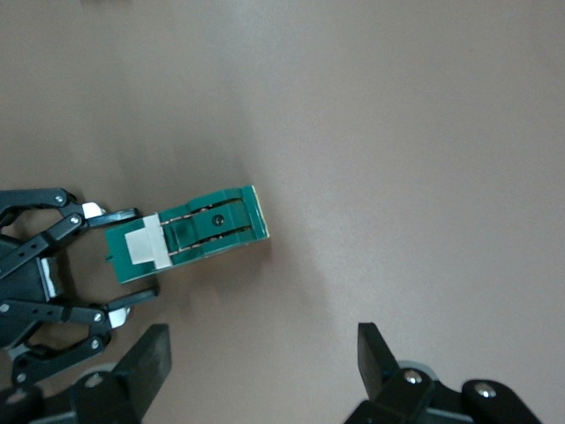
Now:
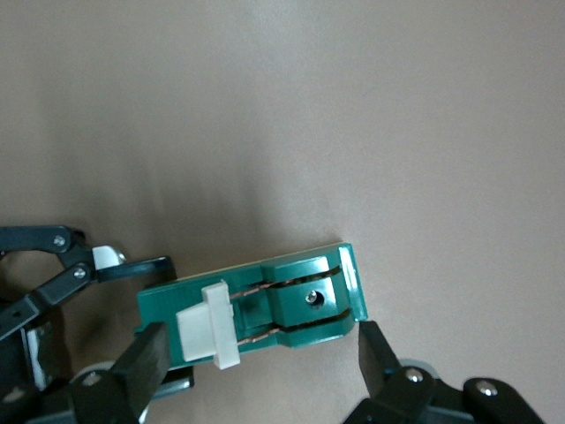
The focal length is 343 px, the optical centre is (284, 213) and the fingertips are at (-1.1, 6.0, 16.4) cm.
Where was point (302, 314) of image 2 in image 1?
[210, 230]
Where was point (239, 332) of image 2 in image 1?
[173, 248]
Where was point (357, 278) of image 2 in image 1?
[259, 209]
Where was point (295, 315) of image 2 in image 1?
[205, 232]
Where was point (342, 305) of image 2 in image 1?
[240, 223]
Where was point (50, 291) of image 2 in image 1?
[55, 232]
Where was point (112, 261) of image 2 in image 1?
[96, 213]
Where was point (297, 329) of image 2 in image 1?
[206, 241]
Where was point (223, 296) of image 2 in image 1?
[155, 221]
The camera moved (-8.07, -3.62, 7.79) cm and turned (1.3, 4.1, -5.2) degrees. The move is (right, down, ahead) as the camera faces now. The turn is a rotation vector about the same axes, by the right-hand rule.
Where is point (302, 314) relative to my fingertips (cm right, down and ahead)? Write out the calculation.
Match in image 1: (210, 230)
Lens distortion: small
Without the rotation = (210, 230) rotated by (-1.3, -4.1, 5.2) degrees = (182, 230)
Disparity in x = 182 − 302 = -120 px
Pixels from centre = 182 − 284 = -102 px
Depth = (focal length × move right − pixels from centre × move ahead) / disparity = (343 × (-8.07) − (-102) × 7.79) / (-120) = (-2768.01 − (-794.58)) / (-120) = -1973.43 / (-120) = 16.4 cm
Right of the camera = (x − centre x) × depth / focal length = (302 − 284) × 16.4 / 343 = 0.9 cm
Down from the camera = (y − centre y) × depth / focal length = (314 − 213) × 16.4 / 343 = 4.8 cm
From the fingertips = (right, down, depth) − fingertips = (0.9, 4.8, 16.4) − (-1.1, 6.0, 16.4) = (2.0, -1.2, 0.0) cm
If I closed now, would that point be between the fingertips? maybe
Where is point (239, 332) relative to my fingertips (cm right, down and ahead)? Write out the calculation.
Match in image 1: (173, 248)
Lens distortion: small
Without the rotation = (173, 248) rotated by (-1.3, -4.1, 5.2) degrees = (142, 245)
Disparity in x = 142 − 239 = -97 px
Pixels from centre = 142 − 284 = -142 px
Depth = (focal length × move right − pixels from centre × move ahead) / disparity = (343 × (-8.07) − (-142) × 7.79) / (-97) = (-2768.01 − (-1106.18)) / (-97) = -1661.83 / (-97) = 17.1 cm
Right of the camera = (x − centre x) × depth / focal length = (239 − 284) × 17.1 / 343 = -2.2 cm
Down from the camera = (y − centre y) × depth / focal length = (332 − 213) × 17.1 / 343 = 5.9 cm
From the fingertips = (right, down, depth) − fingertips = (-2.2, 5.9, 17.1) − (-1.1, 6.0, 16.4) = (-1.1, -0.1, 0.7) cm
If I closed now, would that point be between the fingertips? maybe
